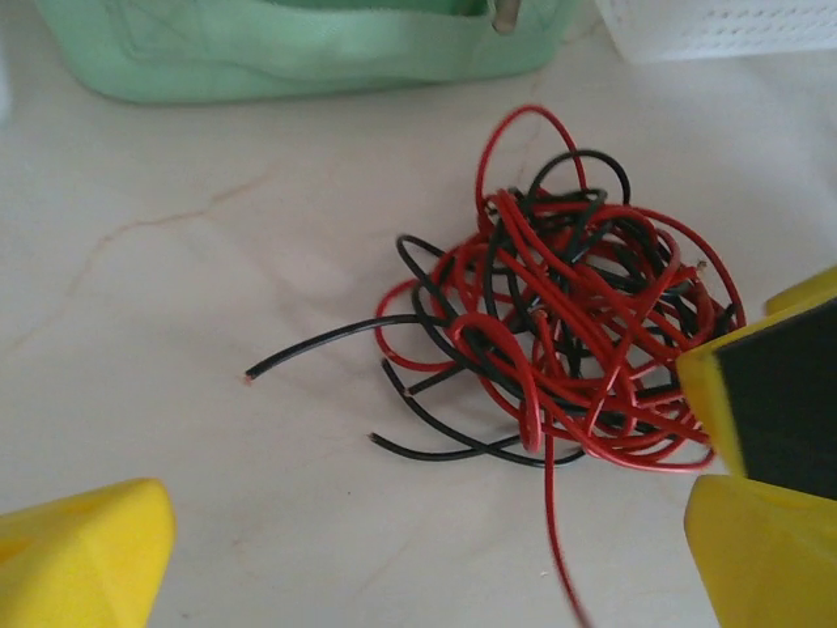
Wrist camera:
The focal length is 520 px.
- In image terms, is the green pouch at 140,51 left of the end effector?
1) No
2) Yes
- 2)
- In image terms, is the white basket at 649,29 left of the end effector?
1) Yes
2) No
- 2)
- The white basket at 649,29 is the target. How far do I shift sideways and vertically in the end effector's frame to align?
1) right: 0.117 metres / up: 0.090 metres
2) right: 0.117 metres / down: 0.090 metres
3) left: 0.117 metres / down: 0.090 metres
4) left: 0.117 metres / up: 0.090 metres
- 1)
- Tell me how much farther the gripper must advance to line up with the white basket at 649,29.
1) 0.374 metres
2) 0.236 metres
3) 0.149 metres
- 2)
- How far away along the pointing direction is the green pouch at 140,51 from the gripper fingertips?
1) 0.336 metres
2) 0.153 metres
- 2)
